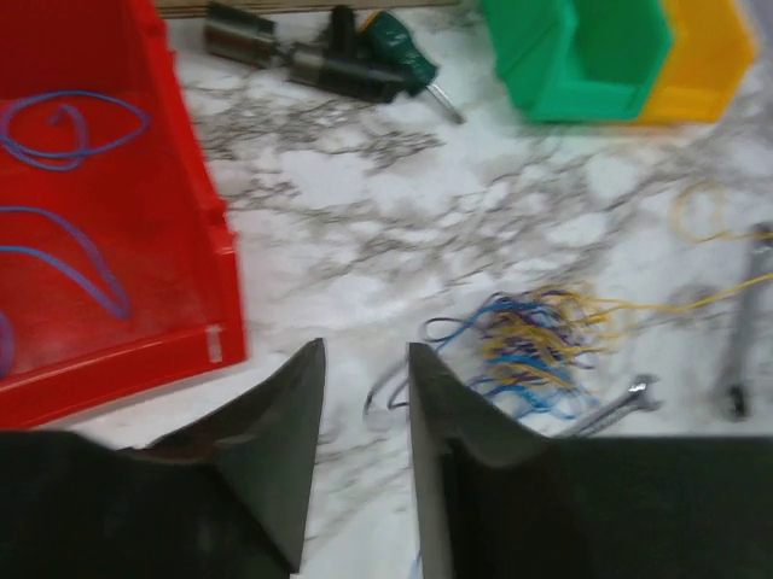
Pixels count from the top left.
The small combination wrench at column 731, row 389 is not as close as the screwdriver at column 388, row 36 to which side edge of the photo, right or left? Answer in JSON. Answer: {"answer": "left"}
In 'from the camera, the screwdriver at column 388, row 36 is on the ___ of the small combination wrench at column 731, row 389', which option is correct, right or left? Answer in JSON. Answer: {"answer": "left"}
